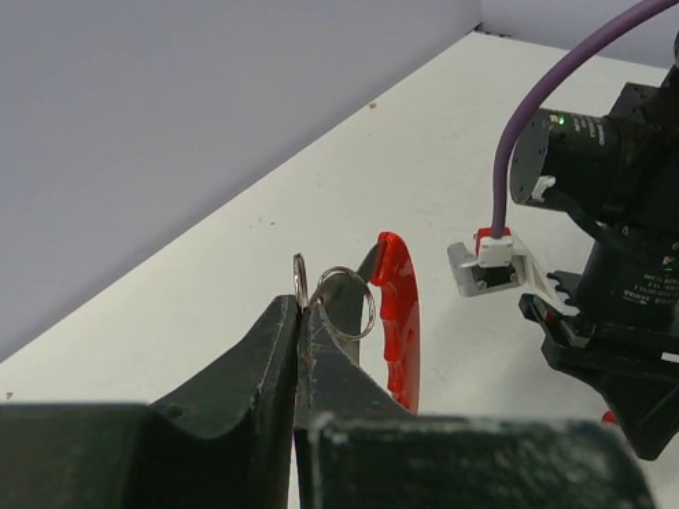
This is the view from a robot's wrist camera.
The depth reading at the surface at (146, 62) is 605 millimeters.
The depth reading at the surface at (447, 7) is 905 millimeters.
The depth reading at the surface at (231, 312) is 613 millimeters.
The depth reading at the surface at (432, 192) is 679 millimeters.
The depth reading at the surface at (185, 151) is 690 millimeters.
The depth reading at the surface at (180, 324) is 616 millimeters.
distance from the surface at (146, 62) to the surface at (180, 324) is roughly 303 millimeters
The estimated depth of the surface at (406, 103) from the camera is 836 millimeters.
